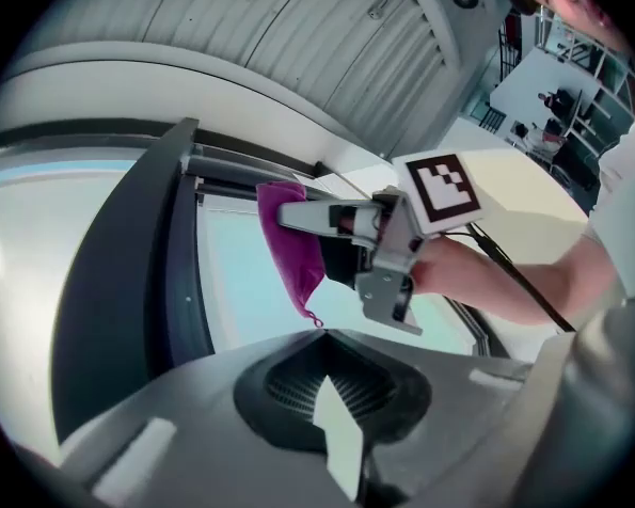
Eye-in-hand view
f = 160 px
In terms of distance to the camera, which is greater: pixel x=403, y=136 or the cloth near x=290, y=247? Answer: pixel x=403, y=136
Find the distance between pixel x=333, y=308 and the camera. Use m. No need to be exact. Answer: 0.34
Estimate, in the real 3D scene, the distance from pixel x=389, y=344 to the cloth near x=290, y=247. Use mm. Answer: 124
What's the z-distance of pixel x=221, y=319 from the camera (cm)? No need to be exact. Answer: 20
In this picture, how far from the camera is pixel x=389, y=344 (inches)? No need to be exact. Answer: 3
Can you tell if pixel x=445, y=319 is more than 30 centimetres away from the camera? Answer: yes
